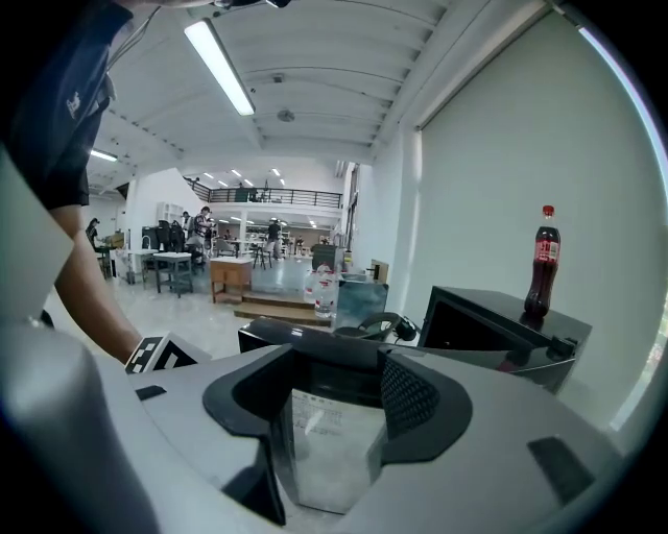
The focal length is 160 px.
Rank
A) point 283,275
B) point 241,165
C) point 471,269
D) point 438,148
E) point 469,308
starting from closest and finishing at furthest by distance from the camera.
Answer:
1. point 469,308
2. point 471,269
3. point 438,148
4. point 283,275
5. point 241,165

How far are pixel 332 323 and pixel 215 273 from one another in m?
1.968

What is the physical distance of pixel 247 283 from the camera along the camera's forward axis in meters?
2.523

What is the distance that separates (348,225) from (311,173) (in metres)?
2.171

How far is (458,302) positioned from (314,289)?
2.035 m

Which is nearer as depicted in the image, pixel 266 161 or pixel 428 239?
pixel 428 239

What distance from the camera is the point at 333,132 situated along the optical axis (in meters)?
2.034

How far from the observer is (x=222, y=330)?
158.2cm

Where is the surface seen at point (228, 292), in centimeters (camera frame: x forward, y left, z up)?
(241.1, 185.5, -38.6)

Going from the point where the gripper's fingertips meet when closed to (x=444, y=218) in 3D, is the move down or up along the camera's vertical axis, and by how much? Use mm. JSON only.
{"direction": "up", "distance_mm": 459}

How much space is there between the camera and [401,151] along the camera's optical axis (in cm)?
135.4

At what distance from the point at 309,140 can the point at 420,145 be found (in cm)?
187.8

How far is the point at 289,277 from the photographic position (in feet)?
11.021

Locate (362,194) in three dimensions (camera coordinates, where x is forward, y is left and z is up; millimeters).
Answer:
(3117, -578, 1605)

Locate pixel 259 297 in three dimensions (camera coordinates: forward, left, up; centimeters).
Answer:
(228.7, 117.6, -42.6)

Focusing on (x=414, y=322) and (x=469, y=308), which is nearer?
(x=469, y=308)

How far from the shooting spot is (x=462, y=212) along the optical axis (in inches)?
33.94

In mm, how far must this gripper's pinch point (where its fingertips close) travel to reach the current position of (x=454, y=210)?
1298

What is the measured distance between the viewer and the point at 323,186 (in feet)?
16.287

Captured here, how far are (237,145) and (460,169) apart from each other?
11.152 ft

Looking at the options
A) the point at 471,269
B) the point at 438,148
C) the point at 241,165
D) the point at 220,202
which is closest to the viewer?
the point at 471,269

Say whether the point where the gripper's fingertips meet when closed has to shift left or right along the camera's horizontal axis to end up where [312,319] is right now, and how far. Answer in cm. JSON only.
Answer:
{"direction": "left", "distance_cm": 29.5}

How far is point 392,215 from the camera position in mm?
1584

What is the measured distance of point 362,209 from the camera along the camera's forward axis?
3.058m

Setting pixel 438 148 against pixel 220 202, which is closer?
pixel 438 148

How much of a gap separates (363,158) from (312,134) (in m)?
0.945

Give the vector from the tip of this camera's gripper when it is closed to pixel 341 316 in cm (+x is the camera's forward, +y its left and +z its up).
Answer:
(146.8, -7.3, -42.1)
